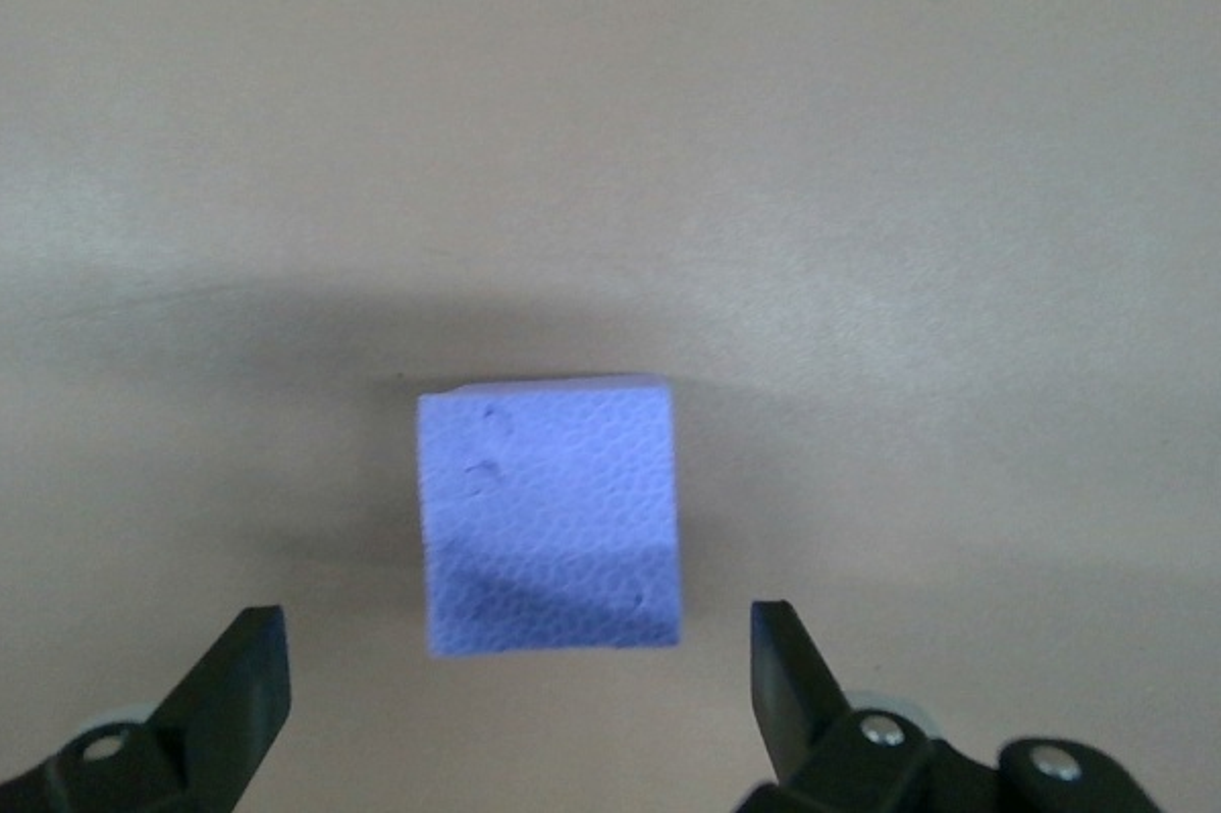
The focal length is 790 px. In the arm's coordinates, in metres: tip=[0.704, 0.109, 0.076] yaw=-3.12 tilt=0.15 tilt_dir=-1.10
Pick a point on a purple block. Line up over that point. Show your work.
Purple block: pixel (549, 502)
Going straight down, the gripper lands at: (530, 589)
Offset right in the image ≈ 0.004 m
Offset up in the image ≈ 0.020 m
Image right, in the arm's axes = (cos(yaw), sin(yaw)) = (cos(-3.12), sin(-3.12)) = (-1.000, -0.022)
Image up, in the arm's axes = (-sin(yaw), cos(yaw)) = (0.022, -1.000)
Move = offset right * image right + offset up * image up = 0.004 * (-1.000, -0.022) + 0.020 * (0.022, -1.000) = (-0.004, -0.020) m
Target = tip + move = (0.704, 0.109) + (-0.004, -0.020) = (0.700, 0.089) m
Length of the move = sqrt((-0.004)^2 + (-0.020)^2) = 0.02040 m
Lined up already (within 0.02 m)? 0.02040 >= 0.02, so no
